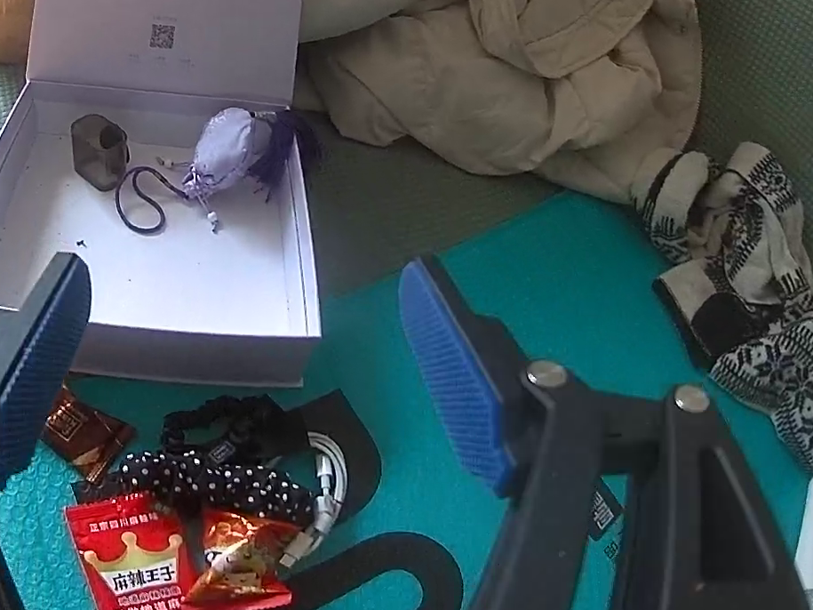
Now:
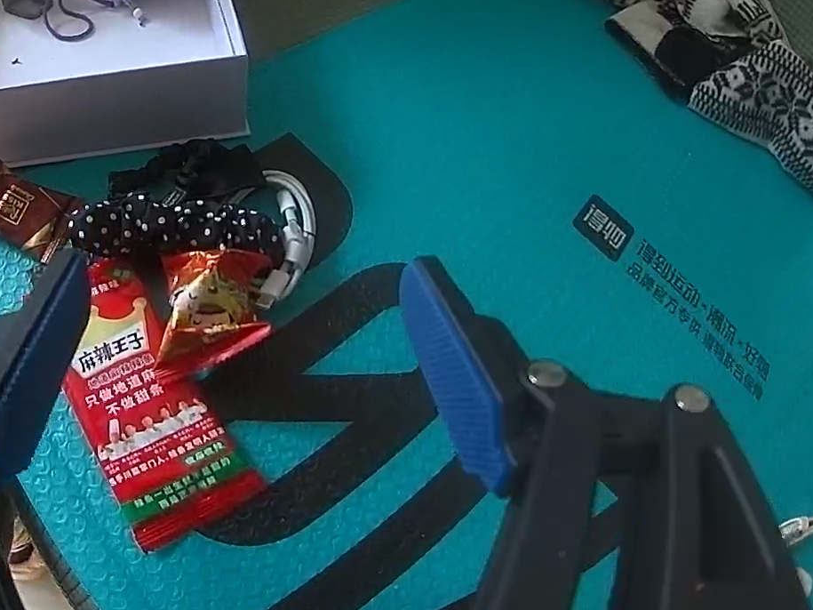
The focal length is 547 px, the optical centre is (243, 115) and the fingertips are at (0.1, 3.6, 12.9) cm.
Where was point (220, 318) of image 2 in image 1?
[249, 577]
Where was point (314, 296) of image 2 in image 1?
[330, 553]
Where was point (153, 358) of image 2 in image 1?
[180, 592]
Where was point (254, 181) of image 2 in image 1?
[299, 447]
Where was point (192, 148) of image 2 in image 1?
[249, 407]
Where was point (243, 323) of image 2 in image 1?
[268, 586]
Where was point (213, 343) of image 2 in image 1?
[239, 599]
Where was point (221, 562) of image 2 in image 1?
out of view
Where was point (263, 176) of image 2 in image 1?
[307, 439]
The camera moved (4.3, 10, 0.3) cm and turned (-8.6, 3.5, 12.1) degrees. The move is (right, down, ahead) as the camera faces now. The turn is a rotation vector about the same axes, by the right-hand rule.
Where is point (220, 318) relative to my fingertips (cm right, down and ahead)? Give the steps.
Same point in image 1: (249, 577)
Lens distortion: too large to triangulate
Depth ≈ 22.4 cm
Right of the camera ≈ -1.0 cm
Down from the camera ≈ 8.7 cm
From the fingertips = (right, down, depth) − fingertips = (-1.0, 8.7, 22.4) − (0.1, 3.6, 12.9) = (-1.1, 5.1, 9.5) cm
Between the fingers? no
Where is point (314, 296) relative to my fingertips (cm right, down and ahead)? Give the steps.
Same point in image 1: (330, 553)
Lens distortion: too large to triangulate
Depth ≈ 25.9 cm
Right of the camera ≈ 3.5 cm
Down from the camera ≈ 9.0 cm
From the fingertips = (right, down, depth) − fingertips = (3.5, 9.0, 25.9) − (0.1, 3.6, 12.9) = (3.4, 5.4, 13.0) cm
Between the fingers? no
